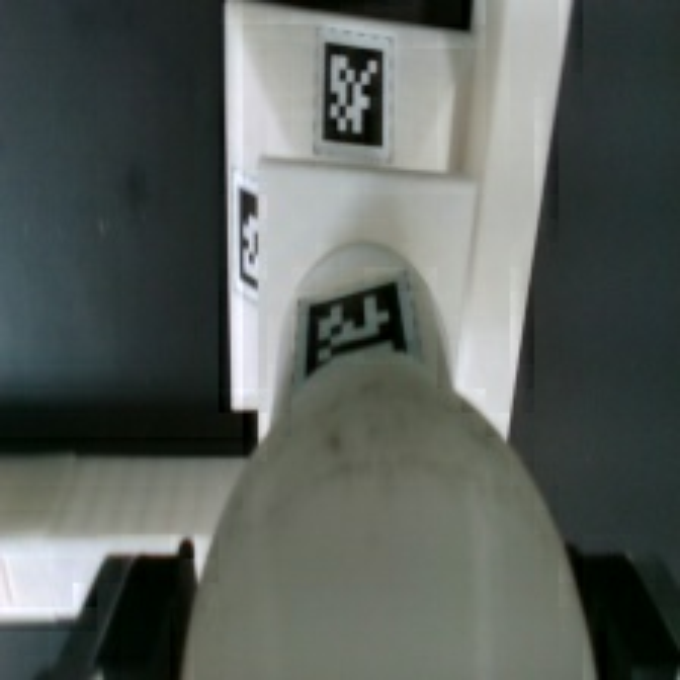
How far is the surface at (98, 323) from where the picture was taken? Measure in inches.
7.4 inches

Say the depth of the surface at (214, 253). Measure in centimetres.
18.6 centimetres

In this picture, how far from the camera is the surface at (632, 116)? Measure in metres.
0.188 metres

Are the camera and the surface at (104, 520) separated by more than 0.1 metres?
Yes

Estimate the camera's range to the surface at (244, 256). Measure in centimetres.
17.4 centimetres

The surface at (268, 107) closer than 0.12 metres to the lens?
No

